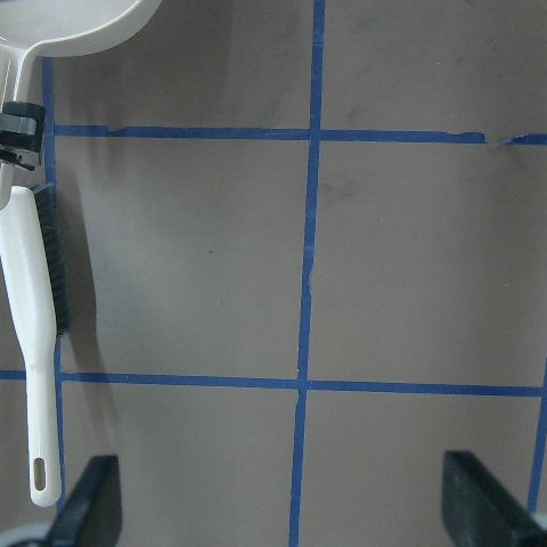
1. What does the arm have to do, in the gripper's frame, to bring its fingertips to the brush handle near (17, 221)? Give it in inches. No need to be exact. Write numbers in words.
Left: eight inches, up: three inches, forward: twelve inches
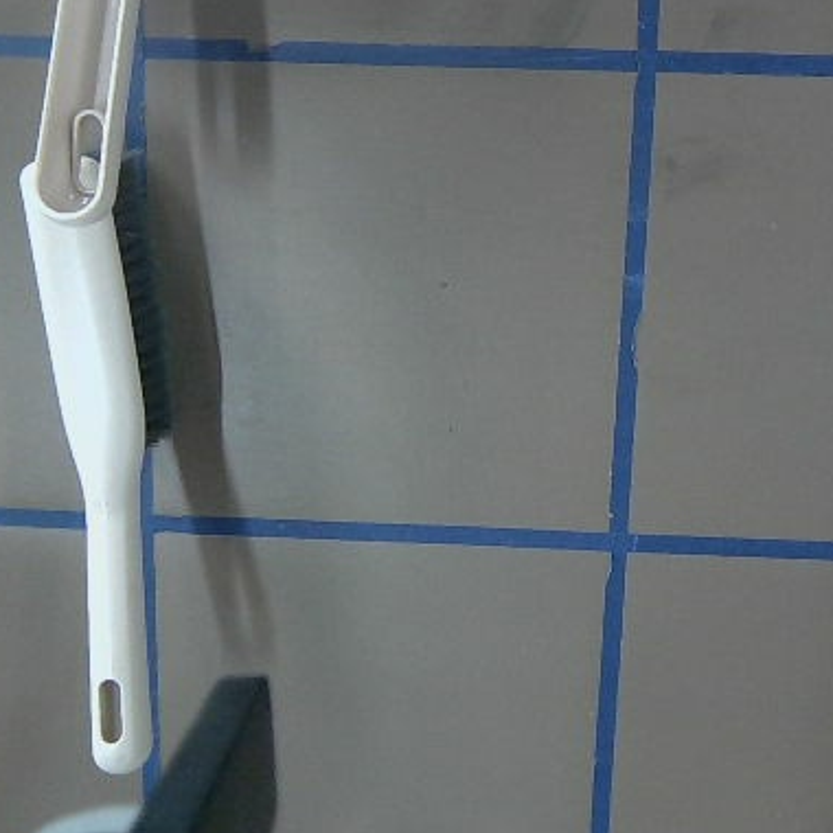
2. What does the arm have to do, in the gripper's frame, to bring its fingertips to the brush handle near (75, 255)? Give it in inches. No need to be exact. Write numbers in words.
Left: eight inches, up: two inches, forward: twelve inches
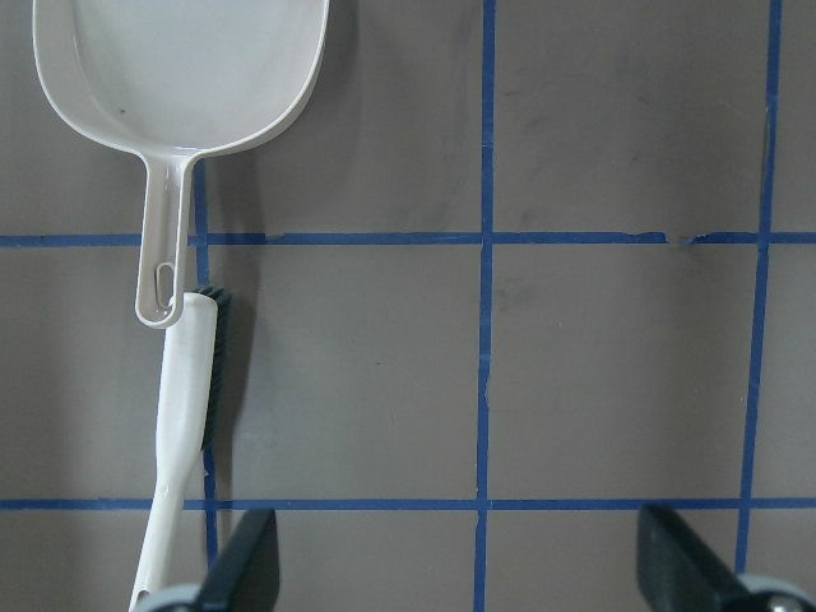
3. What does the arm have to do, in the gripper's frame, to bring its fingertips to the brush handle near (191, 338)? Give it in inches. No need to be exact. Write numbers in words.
Left: seven inches, up: zero inches, forward: twelve inches
